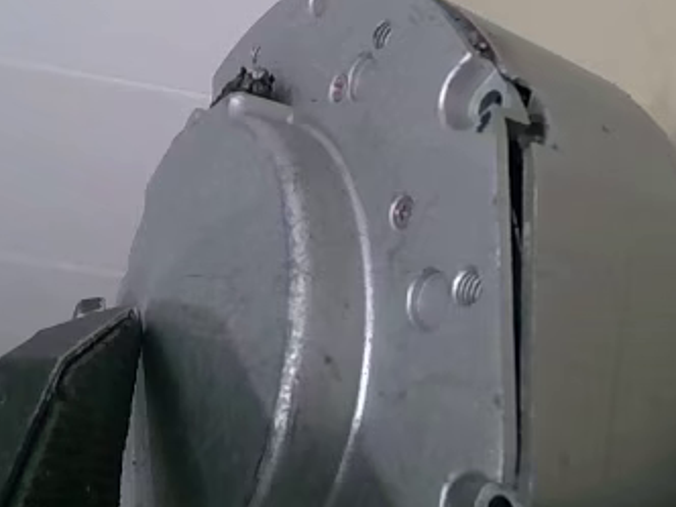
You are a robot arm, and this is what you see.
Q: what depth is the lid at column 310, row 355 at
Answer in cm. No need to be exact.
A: It's roughly 8 centimetres from the lens.
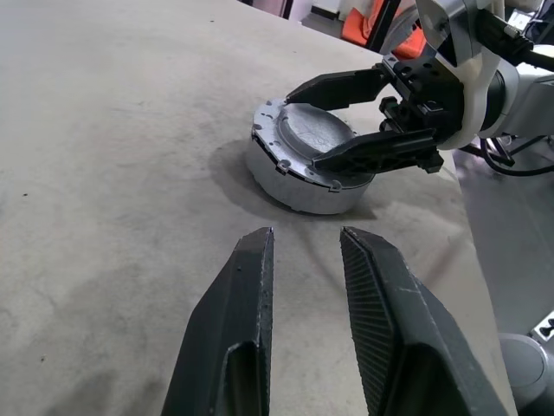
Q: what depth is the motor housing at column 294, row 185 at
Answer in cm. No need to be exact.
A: It's roughly 21 centimetres from the lens.
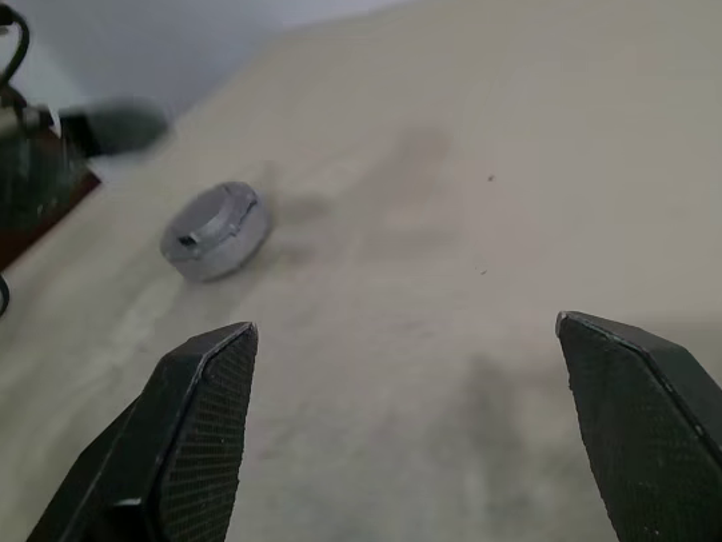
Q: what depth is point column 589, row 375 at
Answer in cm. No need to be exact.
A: It's roughly 9 centimetres from the lens.
